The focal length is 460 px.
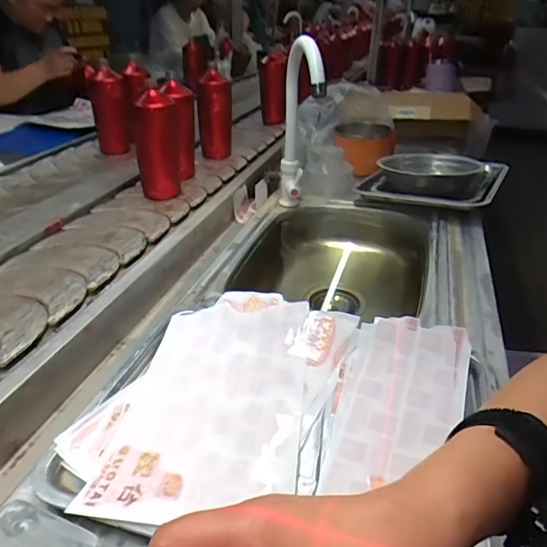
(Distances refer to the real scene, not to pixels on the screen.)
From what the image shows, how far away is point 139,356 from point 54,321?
0.414ft

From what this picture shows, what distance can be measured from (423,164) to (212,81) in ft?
1.680

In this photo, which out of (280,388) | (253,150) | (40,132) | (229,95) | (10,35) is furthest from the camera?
(10,35)

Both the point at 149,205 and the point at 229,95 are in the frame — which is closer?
the point at 149,205

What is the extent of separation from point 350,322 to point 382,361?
0.201 feet

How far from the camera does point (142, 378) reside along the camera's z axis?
1.662ft

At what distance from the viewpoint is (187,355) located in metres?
0.538

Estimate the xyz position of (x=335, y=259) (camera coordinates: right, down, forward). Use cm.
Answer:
(11.3, -2.6, 84.0)

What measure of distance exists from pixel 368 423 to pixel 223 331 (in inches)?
8.17

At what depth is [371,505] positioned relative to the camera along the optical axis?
0.689 ft

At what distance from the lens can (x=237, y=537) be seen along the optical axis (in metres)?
0.199

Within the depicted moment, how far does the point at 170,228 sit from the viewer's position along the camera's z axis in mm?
798

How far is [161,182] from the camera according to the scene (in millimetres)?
908

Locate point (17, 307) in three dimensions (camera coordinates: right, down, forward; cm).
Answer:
(-32.9, 4.4, 59.4)

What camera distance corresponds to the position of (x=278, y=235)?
98.1 centimetres

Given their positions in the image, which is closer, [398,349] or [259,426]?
[259,426]

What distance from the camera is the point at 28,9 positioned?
1.600 m

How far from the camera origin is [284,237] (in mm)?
985

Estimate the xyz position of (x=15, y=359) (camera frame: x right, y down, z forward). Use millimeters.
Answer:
(-285, 95, 512)

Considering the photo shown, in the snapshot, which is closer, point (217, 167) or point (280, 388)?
point (280, 388)

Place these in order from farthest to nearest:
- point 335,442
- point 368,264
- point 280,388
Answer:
point 368,264
point 280,388
point 335,442

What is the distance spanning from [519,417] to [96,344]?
0.475m

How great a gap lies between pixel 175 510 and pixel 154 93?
697mm
